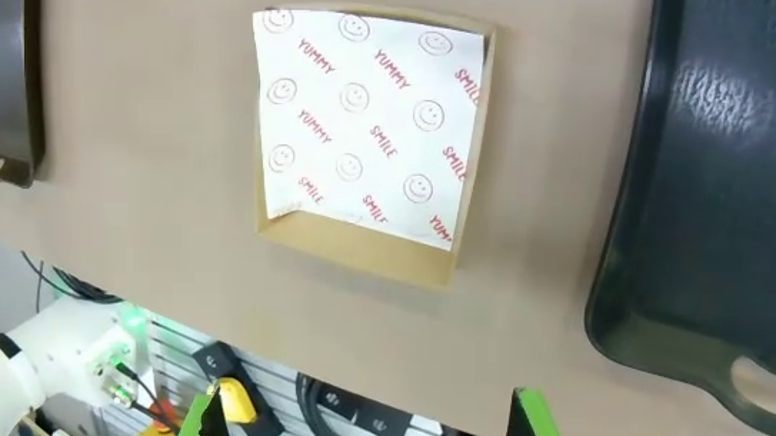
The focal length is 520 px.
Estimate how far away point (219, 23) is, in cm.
30.7
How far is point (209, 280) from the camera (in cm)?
40.1
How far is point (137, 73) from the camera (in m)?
0.35
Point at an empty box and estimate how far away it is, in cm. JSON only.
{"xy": [362, 135], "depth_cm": 29.6}
